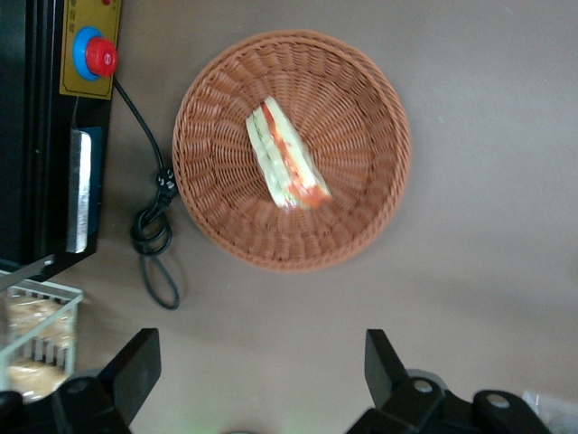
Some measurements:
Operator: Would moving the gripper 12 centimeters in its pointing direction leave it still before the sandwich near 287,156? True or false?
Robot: true
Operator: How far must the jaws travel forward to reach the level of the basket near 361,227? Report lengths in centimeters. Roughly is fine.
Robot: 30 centimeters
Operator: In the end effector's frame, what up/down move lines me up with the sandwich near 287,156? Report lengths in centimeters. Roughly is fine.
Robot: 9 centimeters up
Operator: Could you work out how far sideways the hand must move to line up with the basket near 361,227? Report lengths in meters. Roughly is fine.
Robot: 0.11 meters right
